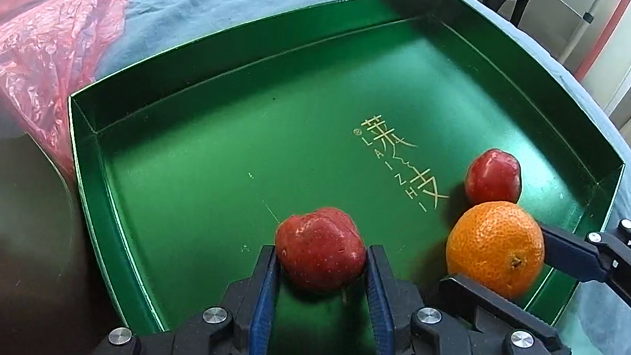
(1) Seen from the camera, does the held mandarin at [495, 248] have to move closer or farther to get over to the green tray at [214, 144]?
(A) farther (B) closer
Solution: A
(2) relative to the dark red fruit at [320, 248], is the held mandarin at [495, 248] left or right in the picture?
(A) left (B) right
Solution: B
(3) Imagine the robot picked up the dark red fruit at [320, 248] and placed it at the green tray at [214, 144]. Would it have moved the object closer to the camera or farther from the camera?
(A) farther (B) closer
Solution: A
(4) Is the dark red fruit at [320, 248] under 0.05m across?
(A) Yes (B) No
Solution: A
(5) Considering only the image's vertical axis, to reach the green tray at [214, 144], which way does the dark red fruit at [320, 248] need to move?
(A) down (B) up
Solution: B
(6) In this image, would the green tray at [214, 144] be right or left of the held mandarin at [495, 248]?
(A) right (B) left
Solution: B
